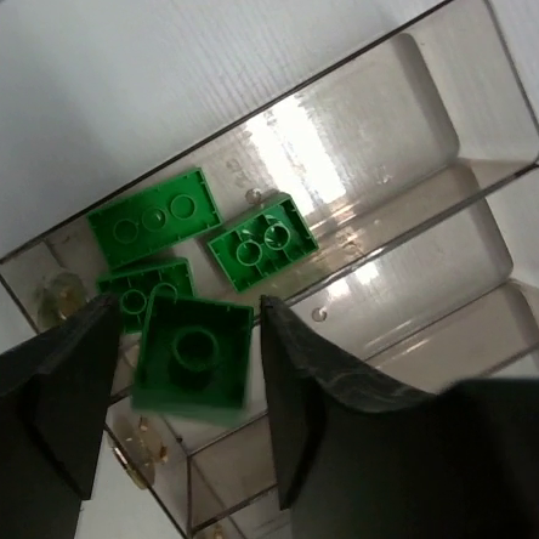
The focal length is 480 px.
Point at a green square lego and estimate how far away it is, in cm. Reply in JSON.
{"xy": [194, 353], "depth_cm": 14.0}
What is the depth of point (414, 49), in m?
0.246
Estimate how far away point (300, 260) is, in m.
0.241
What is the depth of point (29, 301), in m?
0.205
